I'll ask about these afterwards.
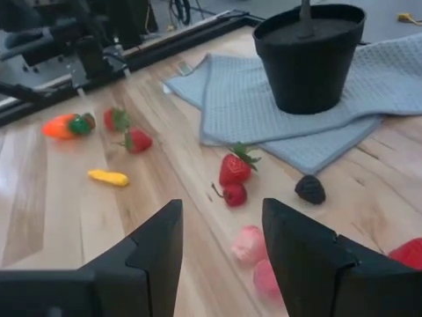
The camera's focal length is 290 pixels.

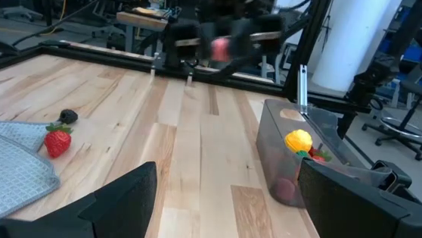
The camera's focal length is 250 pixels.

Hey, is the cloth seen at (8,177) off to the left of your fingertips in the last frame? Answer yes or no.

yes

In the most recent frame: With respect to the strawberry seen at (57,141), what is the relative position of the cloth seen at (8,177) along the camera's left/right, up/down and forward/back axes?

left 1.0 inches, down 1.5 inches, back 2.1 inches

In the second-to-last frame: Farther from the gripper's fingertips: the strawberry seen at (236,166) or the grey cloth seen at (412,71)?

the grey cloth

